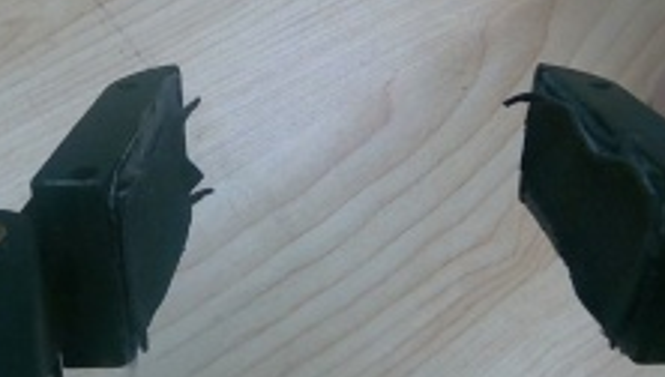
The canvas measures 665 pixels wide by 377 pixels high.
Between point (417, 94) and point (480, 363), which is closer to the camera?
point (480, 363)

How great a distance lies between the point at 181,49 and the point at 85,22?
1.46 inches

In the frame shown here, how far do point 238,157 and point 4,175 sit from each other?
74 millimetres

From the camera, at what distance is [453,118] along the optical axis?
23.9 centimetres

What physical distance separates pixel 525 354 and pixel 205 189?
4.43 inches

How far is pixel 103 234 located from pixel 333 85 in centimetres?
17.0

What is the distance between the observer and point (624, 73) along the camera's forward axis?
0.860ft

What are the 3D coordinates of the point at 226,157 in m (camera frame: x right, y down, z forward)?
(-0.036, -0.011, 0.218)

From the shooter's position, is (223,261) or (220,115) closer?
(223,261)

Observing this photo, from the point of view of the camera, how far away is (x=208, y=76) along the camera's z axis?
0.230 m

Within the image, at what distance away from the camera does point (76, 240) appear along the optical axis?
76mm

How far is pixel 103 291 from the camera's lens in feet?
0.258

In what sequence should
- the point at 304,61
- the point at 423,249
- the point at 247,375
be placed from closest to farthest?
the point at 247,375
the point at 423,249
the point at 304,61

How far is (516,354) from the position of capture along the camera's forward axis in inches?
8.12

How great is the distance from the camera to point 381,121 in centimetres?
23.4

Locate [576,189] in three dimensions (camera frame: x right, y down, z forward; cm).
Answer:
(3.4, 0.0, 9.3)

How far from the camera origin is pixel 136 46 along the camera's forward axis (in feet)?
0.759

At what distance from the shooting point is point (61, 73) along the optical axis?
0.222m

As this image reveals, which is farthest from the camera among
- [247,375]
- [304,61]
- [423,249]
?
[304,61]

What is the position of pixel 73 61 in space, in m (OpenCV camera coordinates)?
(-0.092, -0.045, 0.224)
